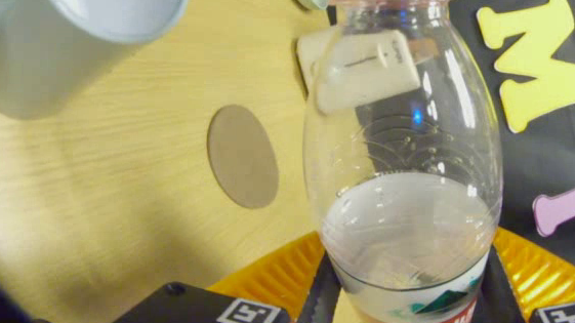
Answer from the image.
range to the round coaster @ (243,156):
318 mm
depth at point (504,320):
78 mm
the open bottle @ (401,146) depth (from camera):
80 mm
